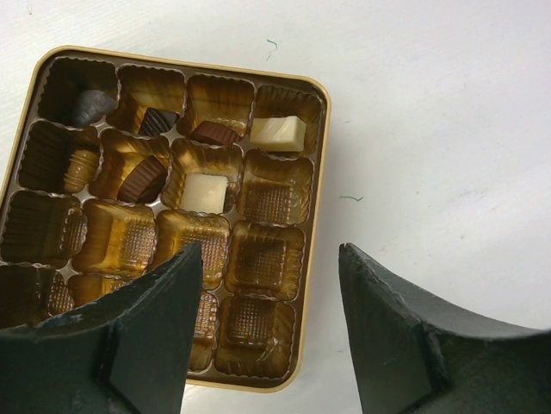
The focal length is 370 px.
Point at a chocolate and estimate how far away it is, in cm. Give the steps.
Position in the image: (142, 185)
Edges: (129, 202), (160, 162)
Size in pixels = sqrt((160 - 129)^2 + (202 - 162)^2) = 51 px
True size ≈ 3.2 cm
Depth = focal length * true size / size in pixels = 370 * 3.2 / 51 = 23.2 cm
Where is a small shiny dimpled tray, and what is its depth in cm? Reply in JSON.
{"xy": [167, 159], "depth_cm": 24.1}
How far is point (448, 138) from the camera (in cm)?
27.9
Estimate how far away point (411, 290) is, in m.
0.095
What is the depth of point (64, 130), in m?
0.229
